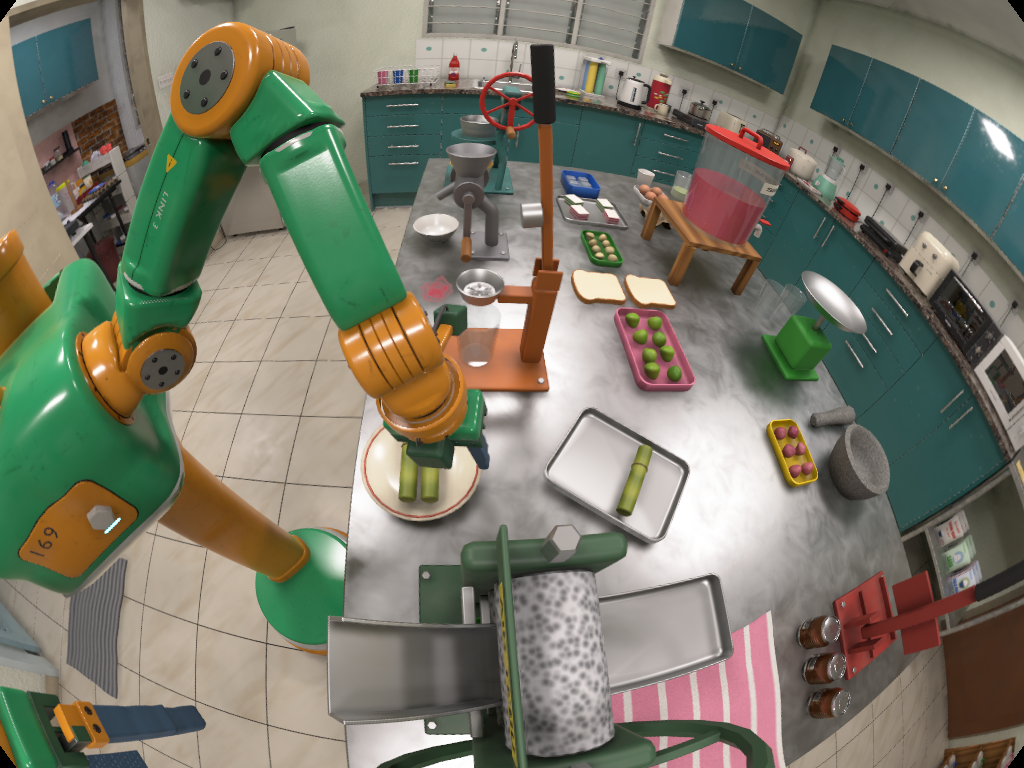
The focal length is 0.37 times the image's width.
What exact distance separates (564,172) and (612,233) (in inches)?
14.65

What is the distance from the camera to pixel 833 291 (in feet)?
2.139

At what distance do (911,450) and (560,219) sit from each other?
2.058m

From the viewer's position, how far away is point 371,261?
0.183 meters

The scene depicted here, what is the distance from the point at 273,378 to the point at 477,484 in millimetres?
1445

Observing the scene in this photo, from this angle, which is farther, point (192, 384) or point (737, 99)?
point (737, 99)

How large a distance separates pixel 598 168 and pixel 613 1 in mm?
1457

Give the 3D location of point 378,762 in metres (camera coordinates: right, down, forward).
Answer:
(-0.155, 0.441, 0.261)

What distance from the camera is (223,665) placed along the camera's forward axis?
74.8 cm

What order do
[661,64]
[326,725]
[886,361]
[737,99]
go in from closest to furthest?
1. [326,725]
2. [886,361]
3. [661,64]
4. [737,99]

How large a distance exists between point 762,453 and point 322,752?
145.6cm

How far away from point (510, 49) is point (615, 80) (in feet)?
2.757

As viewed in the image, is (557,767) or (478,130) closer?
(557,767)

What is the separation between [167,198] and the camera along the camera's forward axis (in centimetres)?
14.2

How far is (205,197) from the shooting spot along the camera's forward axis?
16.0 cm

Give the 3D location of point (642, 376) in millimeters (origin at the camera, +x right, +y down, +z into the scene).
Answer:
(238, -14, 661)

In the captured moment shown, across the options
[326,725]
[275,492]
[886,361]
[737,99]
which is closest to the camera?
[326,725]

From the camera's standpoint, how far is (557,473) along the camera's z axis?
1.732 ft

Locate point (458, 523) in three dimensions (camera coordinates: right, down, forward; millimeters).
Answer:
(-70, 183, 470)

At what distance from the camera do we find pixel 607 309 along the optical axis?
0.770 meters

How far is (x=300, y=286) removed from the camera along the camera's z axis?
6.142 ft

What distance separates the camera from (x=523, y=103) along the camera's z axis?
1.914 meters

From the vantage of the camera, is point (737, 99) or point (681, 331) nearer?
point (681, 331)
